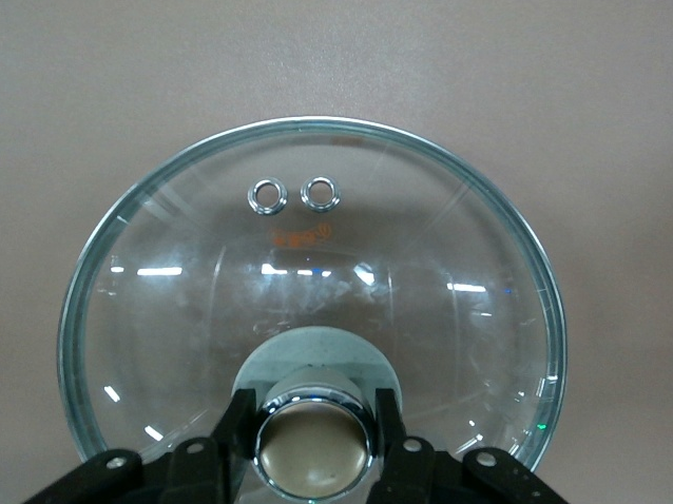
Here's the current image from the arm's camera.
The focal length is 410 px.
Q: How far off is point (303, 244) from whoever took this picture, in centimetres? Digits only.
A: 20.4
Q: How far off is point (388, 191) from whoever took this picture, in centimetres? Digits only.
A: 19.9
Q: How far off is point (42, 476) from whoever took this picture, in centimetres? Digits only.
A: 23.5
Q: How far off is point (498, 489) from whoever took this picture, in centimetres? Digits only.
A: 9.4
